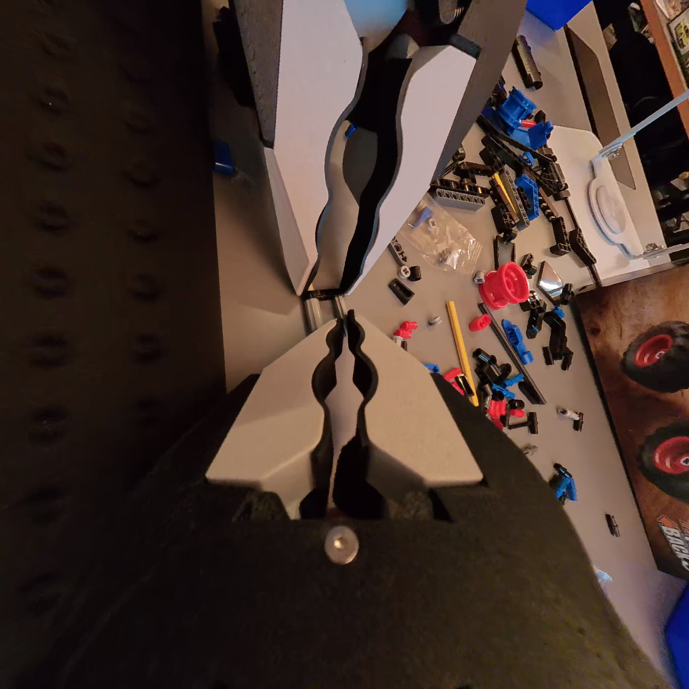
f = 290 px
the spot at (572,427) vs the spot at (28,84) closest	The spot at (28,84).
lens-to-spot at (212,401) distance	11.0 centimetres.
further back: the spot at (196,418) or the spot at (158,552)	The spot at (196,418).
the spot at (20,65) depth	9.5 centimetres.
